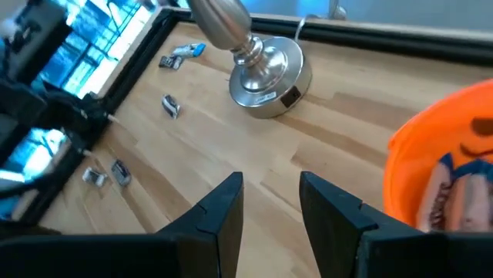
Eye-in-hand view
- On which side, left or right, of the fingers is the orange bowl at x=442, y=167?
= right
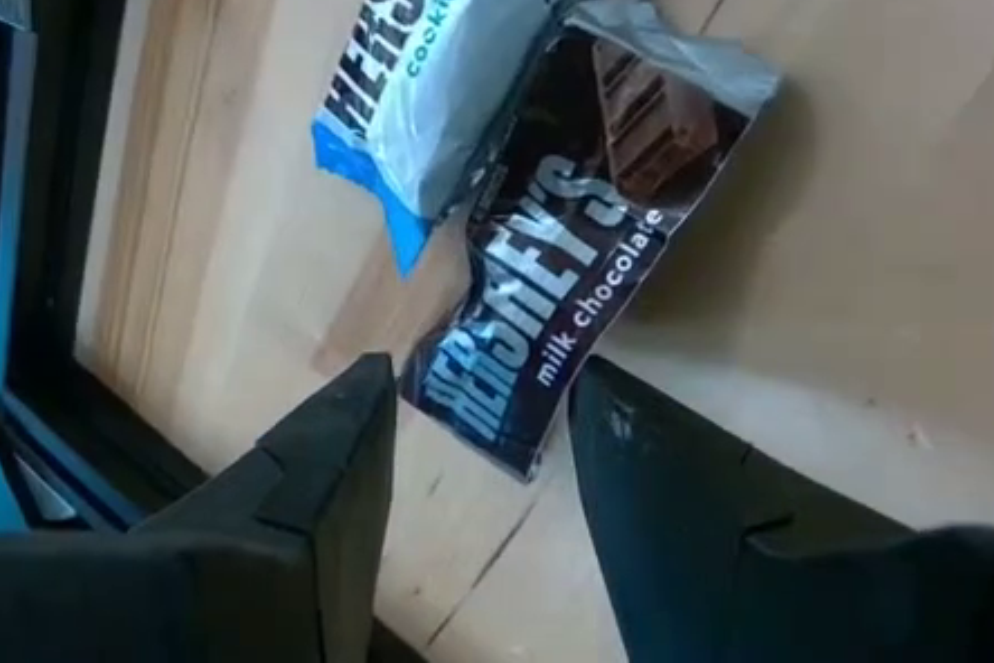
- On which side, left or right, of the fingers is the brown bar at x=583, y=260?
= right
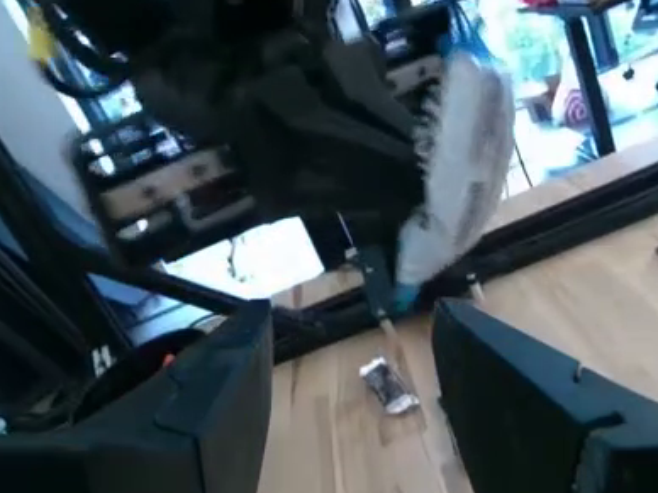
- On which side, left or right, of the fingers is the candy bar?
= right
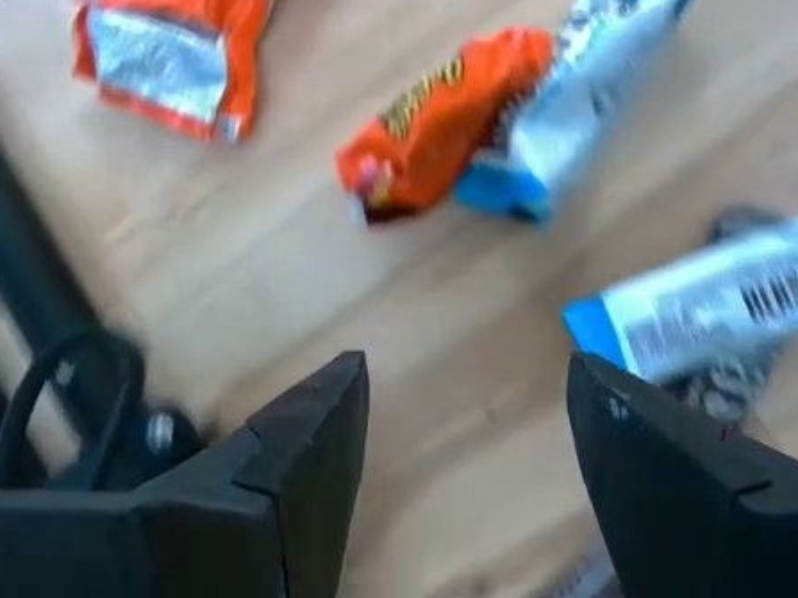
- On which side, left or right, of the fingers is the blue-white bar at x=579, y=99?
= right
